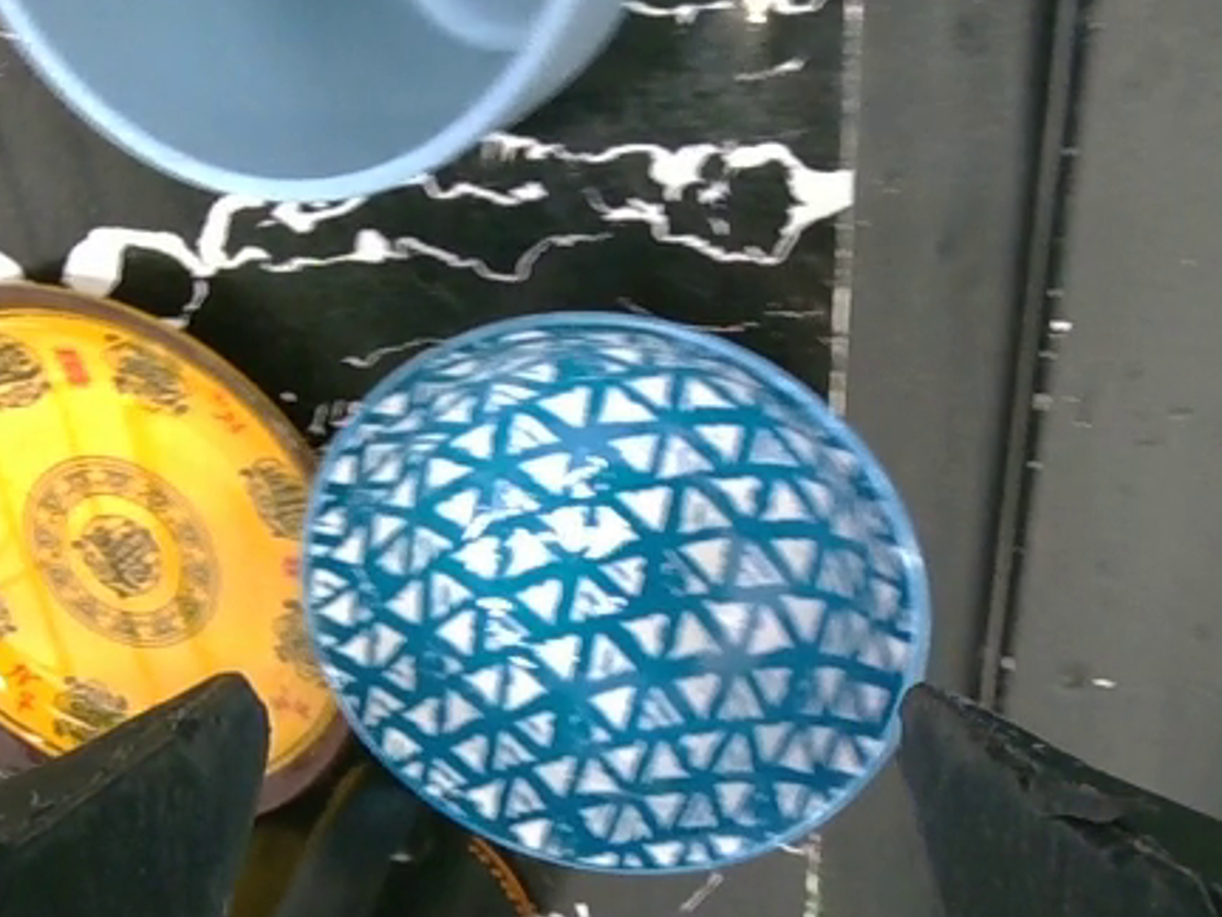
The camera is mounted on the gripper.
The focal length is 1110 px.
Width-wise, the blue patterned bowl comes in at one hundred sixteen millimetres.
The camera's distance to the blue patterned bowl comes out to two hundred fifty-six millimetres.
